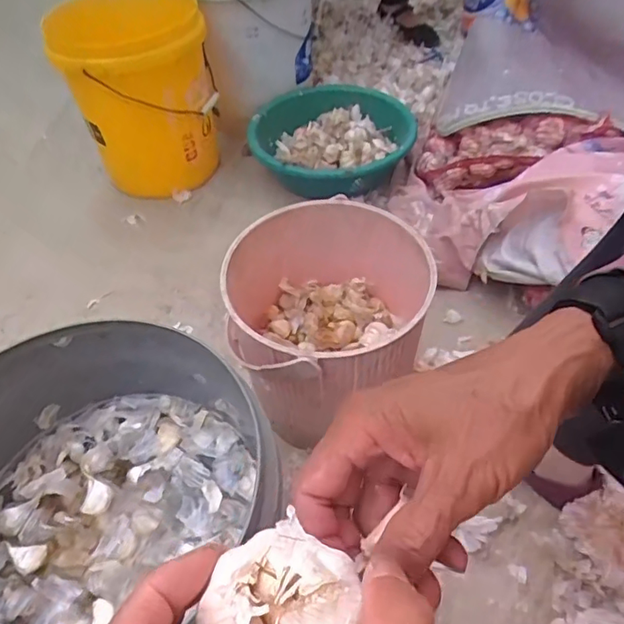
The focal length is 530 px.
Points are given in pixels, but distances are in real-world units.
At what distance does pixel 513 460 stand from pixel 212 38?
112.8 centimetres

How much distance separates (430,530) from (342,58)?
1.555m

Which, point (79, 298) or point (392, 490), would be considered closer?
point (392, 490)

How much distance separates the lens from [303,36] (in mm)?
1127

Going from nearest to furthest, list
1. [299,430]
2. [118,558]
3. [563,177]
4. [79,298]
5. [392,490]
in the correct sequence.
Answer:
1. [392,490]
2. [118,558]
3. [299,430]
4. [563,177]
5. [79,298]

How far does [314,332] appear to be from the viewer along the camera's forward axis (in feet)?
2.381

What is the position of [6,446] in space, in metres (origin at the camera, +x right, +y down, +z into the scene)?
(-0.293, 0.129, 0.508)

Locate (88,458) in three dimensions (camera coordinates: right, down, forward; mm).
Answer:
(-214, 141, 508)

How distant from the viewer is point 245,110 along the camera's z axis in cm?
123.8

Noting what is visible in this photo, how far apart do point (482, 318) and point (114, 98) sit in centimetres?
75.8

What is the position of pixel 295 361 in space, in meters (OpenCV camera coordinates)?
(-0.017, 0.050, 0.536)

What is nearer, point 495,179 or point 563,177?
point 563,177

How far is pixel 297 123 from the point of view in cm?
119.6

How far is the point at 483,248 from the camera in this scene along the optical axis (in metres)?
0.845

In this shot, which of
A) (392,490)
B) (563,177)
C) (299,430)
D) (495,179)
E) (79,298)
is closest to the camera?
(392,490)

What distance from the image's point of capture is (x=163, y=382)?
1.751 ft

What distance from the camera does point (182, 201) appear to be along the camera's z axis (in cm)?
113.0

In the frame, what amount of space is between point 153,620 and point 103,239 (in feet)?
3.186

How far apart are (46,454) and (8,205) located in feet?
2.562

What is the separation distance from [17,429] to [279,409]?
0.953 ft

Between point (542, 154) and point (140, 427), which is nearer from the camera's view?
point (140, 427)

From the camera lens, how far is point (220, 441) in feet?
1.682

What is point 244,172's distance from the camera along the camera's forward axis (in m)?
1.179
